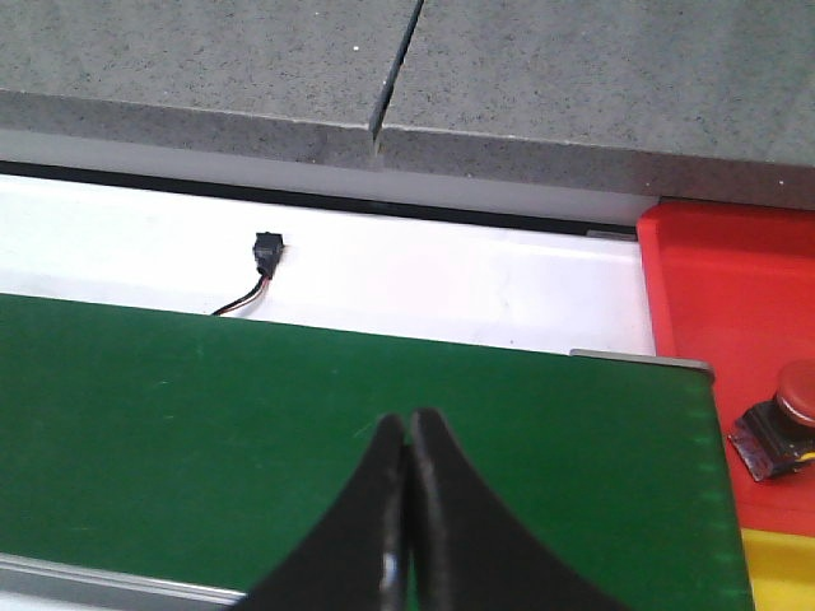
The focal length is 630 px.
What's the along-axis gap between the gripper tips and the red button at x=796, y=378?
0.206 metres.
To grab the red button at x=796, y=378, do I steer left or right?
Right.
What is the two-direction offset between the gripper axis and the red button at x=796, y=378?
0.207 metres to the right, 0.093 metres down.
